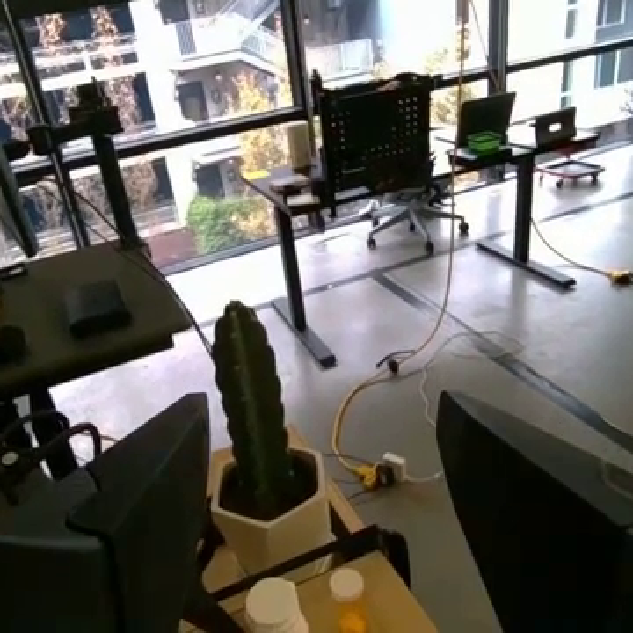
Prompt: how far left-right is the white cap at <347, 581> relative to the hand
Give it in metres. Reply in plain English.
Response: Relative to the jaws, the side-to-side position of the white cap at <347, 581> is 0.044 m to the right.

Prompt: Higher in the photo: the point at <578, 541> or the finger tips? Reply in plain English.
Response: The finger tips are higher in the photo.

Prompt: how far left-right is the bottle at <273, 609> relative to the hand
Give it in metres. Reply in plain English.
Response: Relative to the jaws, the side-to-side position of the bottle at <273, 609> is 0.015 m to the left.

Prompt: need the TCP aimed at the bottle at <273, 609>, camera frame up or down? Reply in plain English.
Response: Aiming the end effector at the bottle at <273, 609> requires, in the camera image, a move down.

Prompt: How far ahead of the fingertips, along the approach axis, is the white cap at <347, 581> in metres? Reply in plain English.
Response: Ignoring sideways offset, the white cap at <347, 581> is ahead of the fingertips along the tool axis by 0.255 m.

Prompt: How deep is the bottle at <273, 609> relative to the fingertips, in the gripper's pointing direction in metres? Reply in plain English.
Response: The along-axis distance from the fingertips to the bottle at <273, 609> works out to 0.220 m.

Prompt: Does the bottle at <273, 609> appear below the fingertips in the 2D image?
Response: Yes.

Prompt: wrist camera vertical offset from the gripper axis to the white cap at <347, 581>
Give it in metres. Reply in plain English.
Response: In gripper coordinates, the vertical delta from the gripper's pointing axis to the white cap at <347, 581> is 0.301 m down.

